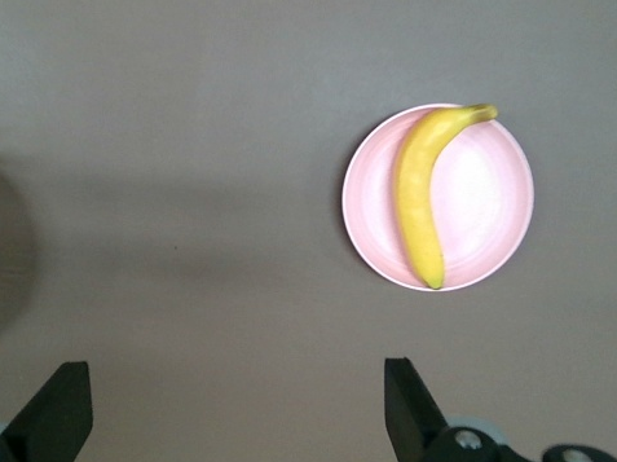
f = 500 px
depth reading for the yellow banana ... 19.4 inches.
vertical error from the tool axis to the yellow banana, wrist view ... 2.9 inches up.
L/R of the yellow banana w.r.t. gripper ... Right.
